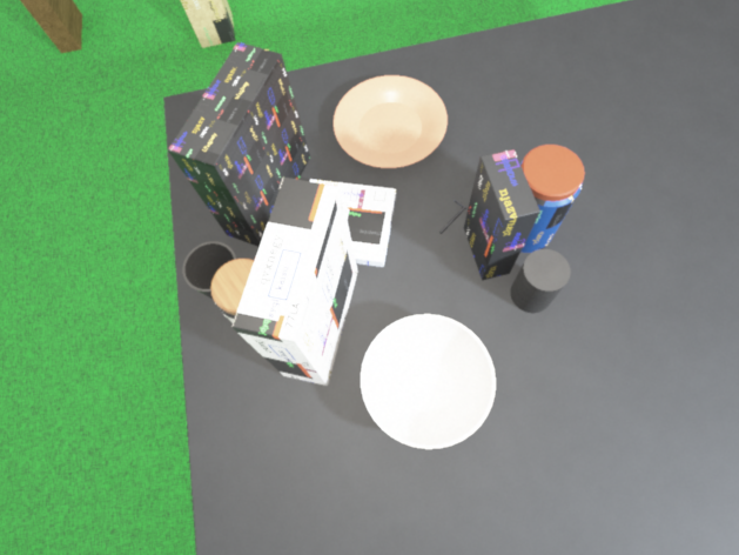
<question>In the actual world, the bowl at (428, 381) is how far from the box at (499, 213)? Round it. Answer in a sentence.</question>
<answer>The actual distance between the bowl at (428, 381) and the box at (499, 213) is close to 0.24 meters.</answer>
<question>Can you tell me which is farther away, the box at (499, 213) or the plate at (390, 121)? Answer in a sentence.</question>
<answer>Ranking the box at (499, 213) and the plate at (390, 121) by depth, the farther comes out as the plate.</answer>
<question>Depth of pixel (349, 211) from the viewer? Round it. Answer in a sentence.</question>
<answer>In camera coordinates, pixel (349, 211) has a depth of 0.74 meters.</answer>
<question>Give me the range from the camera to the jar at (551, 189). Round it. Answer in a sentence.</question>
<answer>Seen from the camera, the jar at (551, 189) lies at a depth of 0.59 meters.</answer>
